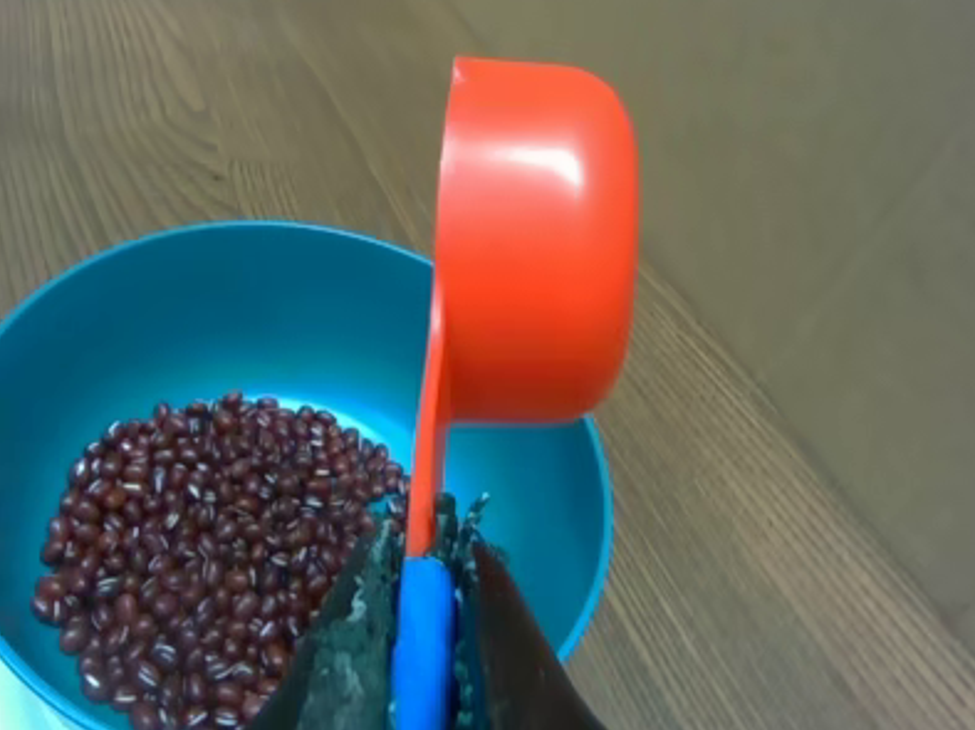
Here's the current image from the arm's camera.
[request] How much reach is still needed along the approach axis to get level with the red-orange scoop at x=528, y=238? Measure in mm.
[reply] 34
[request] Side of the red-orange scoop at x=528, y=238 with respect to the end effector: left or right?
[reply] right
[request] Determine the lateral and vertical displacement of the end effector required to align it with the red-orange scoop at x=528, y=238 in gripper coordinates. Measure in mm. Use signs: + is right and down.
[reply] 11, -30
